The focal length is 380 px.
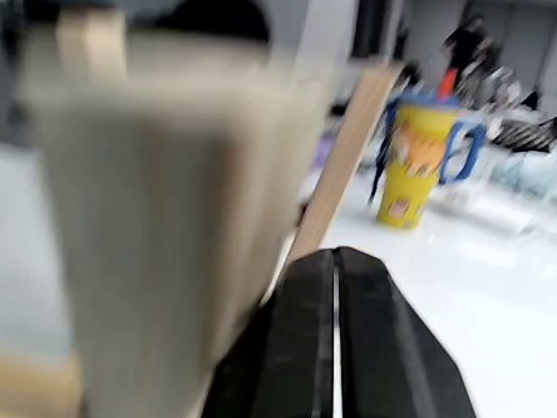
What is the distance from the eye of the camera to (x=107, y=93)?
6.9cm

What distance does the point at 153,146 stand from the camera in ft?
0.23

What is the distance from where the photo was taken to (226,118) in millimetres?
66

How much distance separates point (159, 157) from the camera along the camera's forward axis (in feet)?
0.23

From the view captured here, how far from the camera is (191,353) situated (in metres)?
0.07

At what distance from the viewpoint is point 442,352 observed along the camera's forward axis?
60mm

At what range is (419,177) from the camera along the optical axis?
1.783 ft

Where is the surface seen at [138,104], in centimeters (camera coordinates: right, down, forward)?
(-2.3, -1.7, 6.8)

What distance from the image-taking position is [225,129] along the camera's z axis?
0.218ft

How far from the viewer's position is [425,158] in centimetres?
53.2
